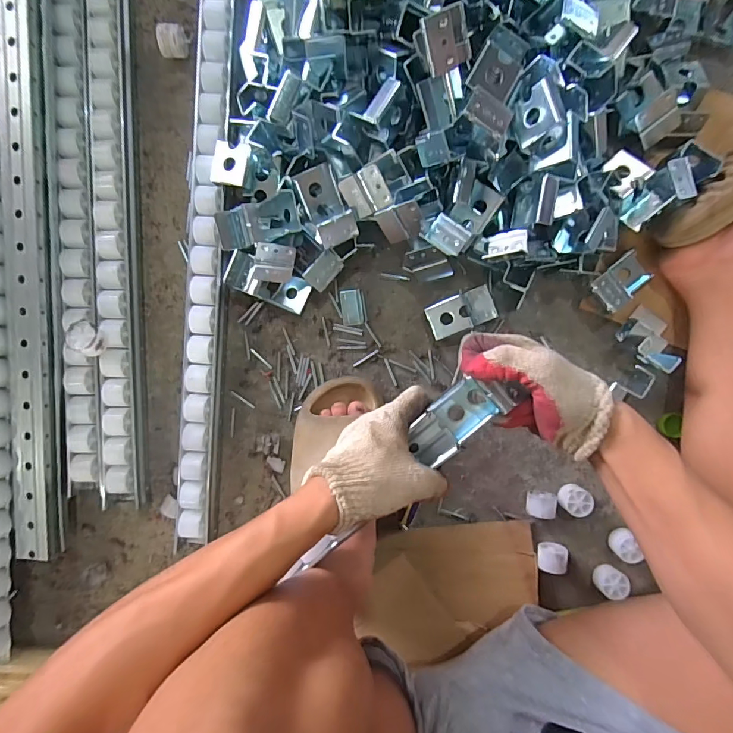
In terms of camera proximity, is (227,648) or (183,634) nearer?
(227,648)

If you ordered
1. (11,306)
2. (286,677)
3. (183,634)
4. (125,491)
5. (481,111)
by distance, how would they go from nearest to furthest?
(286,677), (183,634), (481,111), (11,306), (125,491)

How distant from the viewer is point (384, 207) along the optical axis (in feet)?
1.548

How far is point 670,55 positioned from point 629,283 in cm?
27.1

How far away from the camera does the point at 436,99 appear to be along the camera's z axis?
457mm

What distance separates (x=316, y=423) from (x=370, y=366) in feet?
0.347

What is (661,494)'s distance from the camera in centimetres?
31.8

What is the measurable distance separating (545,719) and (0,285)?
715mm

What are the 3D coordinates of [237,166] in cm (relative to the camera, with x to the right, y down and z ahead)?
(-14.6, -22.7, 49.1)

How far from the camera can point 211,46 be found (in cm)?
50.8

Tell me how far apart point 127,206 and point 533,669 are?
685 mm

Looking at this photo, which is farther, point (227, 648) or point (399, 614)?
point (399, 614)

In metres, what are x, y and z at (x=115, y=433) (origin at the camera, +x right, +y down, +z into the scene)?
(-0.311, 0.083, 0.536)

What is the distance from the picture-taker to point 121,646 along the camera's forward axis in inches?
10.16

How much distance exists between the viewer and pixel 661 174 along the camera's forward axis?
1.634 feet

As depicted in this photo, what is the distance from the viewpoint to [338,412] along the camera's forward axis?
0.529 meters

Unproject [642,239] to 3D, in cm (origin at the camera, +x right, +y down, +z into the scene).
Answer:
(34.2, -15.7, 53.6)

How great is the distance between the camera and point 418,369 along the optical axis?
55.7 centimetres

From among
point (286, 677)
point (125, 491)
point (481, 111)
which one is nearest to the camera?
point (286, 677)

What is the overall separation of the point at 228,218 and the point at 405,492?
374mm

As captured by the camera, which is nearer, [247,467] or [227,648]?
[227,648]

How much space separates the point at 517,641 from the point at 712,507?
0.260m

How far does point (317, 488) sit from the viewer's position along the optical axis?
12.46 inches
